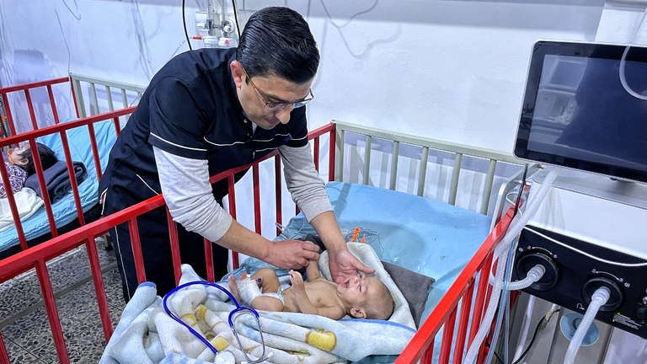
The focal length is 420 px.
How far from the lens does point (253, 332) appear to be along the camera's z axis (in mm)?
1180

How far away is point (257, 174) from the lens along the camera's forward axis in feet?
5.29

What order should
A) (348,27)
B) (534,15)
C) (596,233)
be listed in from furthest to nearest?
(348,27) → (534,15) → (596,233)

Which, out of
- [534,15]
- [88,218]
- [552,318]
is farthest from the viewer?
[88,218]

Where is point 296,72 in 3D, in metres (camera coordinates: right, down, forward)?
(-0.06, -0.26, 0.99)

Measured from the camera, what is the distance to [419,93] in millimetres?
1794

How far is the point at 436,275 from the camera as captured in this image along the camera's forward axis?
1.49m

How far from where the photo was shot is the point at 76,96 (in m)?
3.11

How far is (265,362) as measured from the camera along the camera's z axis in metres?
1.11

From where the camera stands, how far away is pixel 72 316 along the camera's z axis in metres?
2.17

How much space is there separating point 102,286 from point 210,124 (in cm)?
51

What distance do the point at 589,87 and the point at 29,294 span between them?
269cm

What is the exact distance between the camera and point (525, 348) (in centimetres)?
125

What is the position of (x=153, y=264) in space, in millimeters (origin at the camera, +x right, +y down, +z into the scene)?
(-624, 305, 1537)

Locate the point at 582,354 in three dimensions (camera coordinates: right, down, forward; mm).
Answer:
(733, 487, 1183)

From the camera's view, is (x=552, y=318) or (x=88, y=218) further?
(x=88, y=218)

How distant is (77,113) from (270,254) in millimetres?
2596

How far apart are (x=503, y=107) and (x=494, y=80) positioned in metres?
0.11

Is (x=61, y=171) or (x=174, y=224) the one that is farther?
(x=61, y=171)

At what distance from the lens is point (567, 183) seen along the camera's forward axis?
938 mm

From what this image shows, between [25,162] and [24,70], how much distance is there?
1375mm

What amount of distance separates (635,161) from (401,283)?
2.66ft

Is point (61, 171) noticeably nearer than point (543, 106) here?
No
